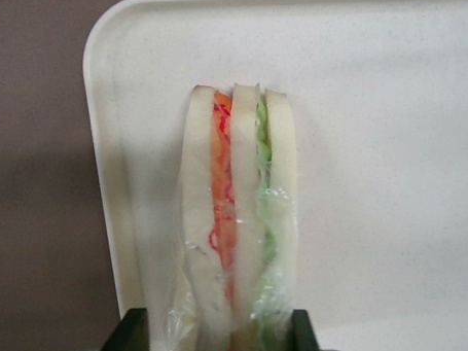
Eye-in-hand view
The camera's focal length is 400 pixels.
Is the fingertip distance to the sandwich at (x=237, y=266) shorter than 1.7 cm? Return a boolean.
False
